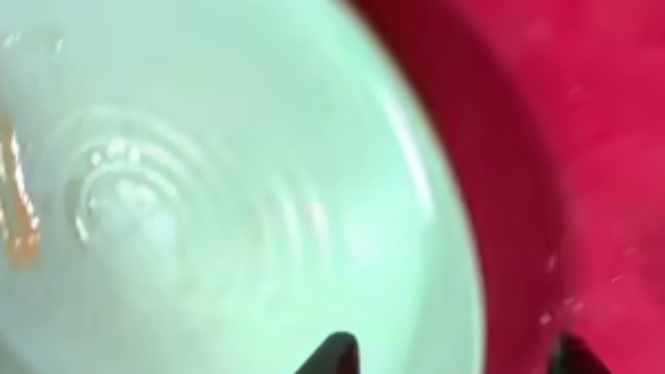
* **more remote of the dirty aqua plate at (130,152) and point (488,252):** The dirty aqua plate at (130,152)
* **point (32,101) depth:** 7.3 inches
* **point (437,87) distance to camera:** 5.6 inches
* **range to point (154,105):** 6.7 inches
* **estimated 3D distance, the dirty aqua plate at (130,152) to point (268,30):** 2.0 inches
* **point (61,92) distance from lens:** 7.1 inches
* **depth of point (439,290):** 6.1 inches
